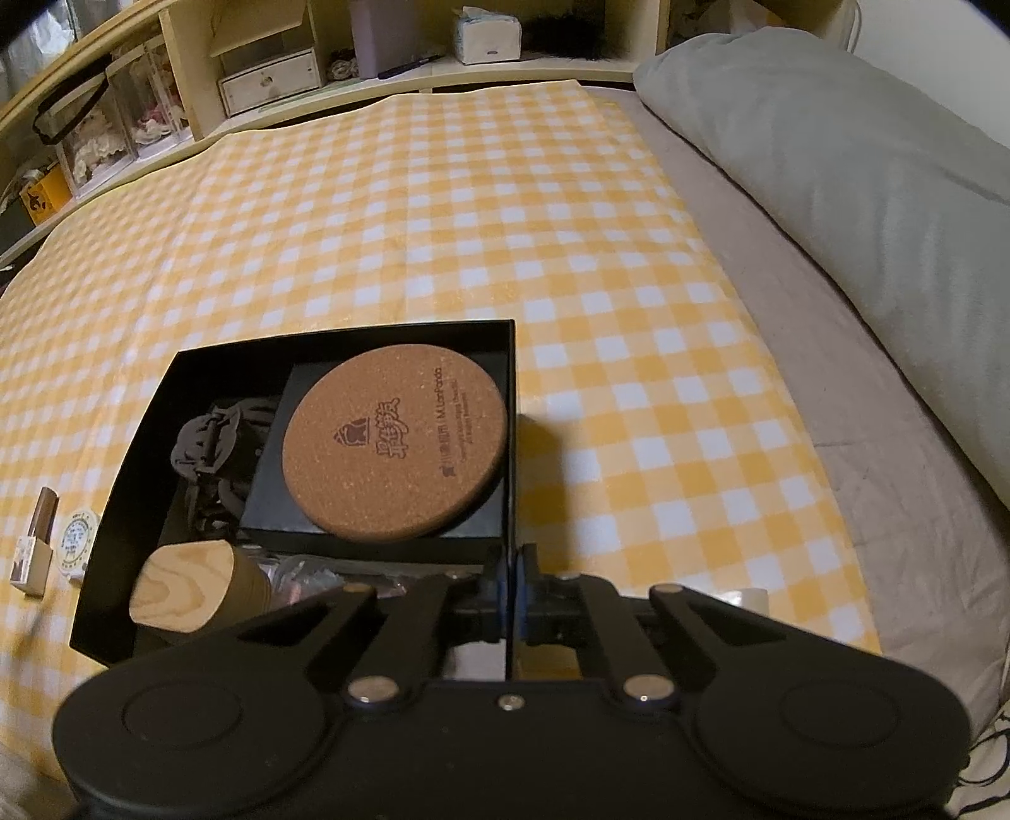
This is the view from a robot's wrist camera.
**Question:** If the printed logo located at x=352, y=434 slid sideways at a constant speed, which way, left or right, would get it out of the photo sooner?
**Answer:** Left.

**Question:** In an unaltered print of this photo, which half, right or left, should you tell a friend to check for the printed logo?
**Answer:** Left.

**Question:** Which side of centre would the black box located at x=201, y=377 appear on in a copy of this photo wrongly mirrored left-to-right once, right or left?
**Answer:** Right.

